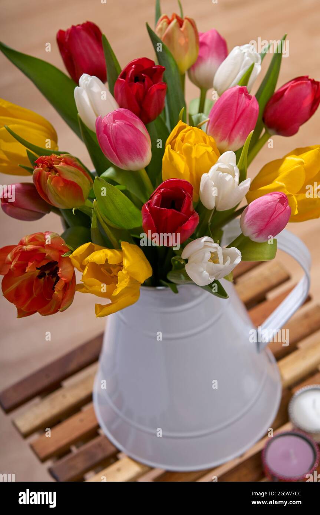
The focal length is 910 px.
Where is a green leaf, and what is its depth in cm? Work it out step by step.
Location: (267, 89)
Edges: (251, 148), (285, 34)
Apparent size = √((285 − 251)² + (148 − 34)²) = 119 px
Physical size ≈ 8.8 cm
Depth = focal length × physical size ÷ apparent size = 910 × 8.8 ÷ 119 = 67.3 cm
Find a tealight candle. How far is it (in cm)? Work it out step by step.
Location: (290, 456)
Edges: (263, 463), (318, 449)
Apparent size = √((318 − 263)² + (463 − 449)²) = 57 px
Physical size ≈ 4.9 cm
Depth = focal length × physical size ÷ apparent size = 910 × 4.9 ÷ 57 = 78.2 cm
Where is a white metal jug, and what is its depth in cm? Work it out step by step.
Location: (190, 374)
Edges: (118, 446), (309, 259)
Apparent size = √((309 − 118)² + (446 − 259)²) = 267 px
Physical size ≈ 21.6 cm
Depth = focal length × physical size ÷ apparent size = 910 × 21.6 ÷ 267 = 73.6 cm
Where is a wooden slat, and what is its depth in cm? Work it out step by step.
Location: (55, 405)
Edges: (18, 430), (96, 369)
Apparent size = √((96 − 18)² + (430 − 369)²) = 99 px
Physical size ≈ 9.3 cm
Depth = focal length × physical size ÷ apparent size = 910 × 9.3 ÷ 99 = 85.5 cm
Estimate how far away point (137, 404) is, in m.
0.740
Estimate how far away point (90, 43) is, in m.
0.642
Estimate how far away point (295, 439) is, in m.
0.794
